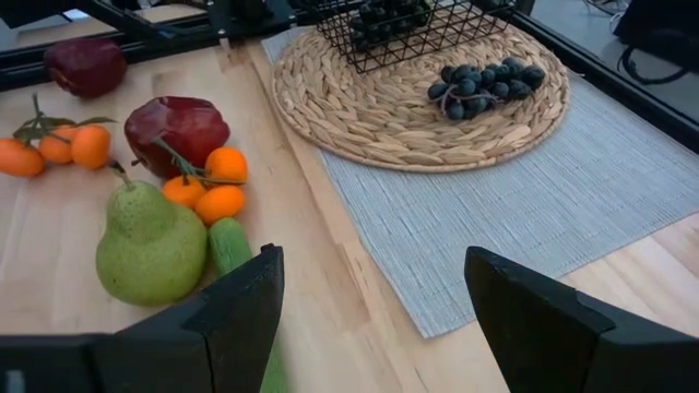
Is my hand nearer to the cucumber or to the dark red apple? The cucumber
What's the distance from the claw tips to the green pear? No need to be exact. 8 inches
